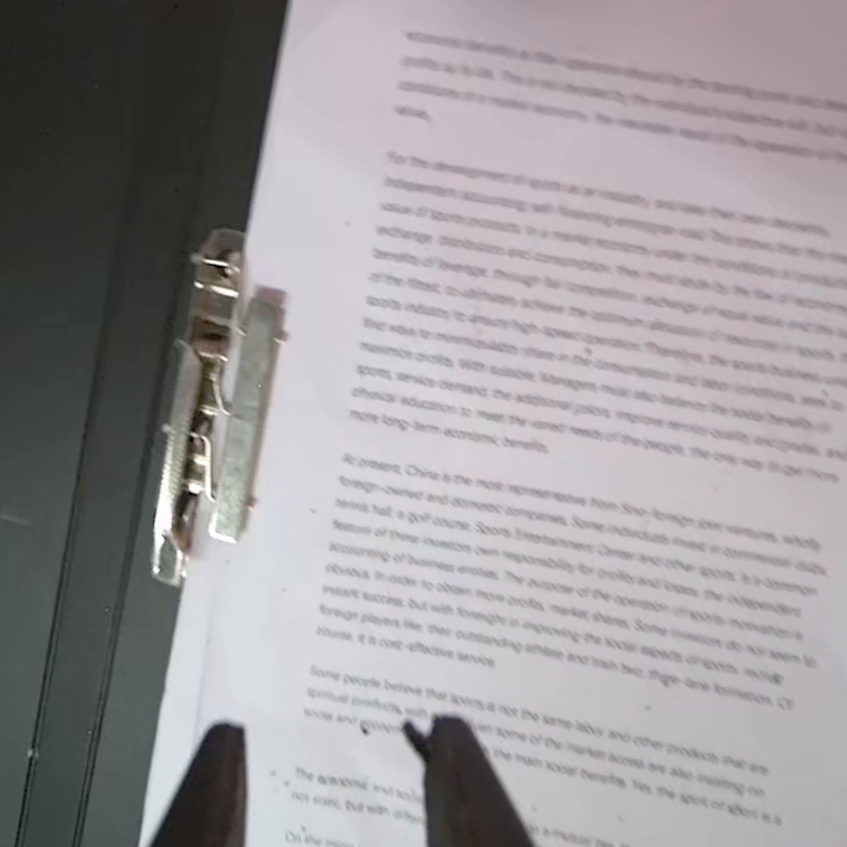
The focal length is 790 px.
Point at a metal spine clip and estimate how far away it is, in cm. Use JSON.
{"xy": [224, 361], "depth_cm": 23.8}
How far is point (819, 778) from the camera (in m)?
0.24
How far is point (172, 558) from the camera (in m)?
0.25
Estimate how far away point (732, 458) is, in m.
0.23
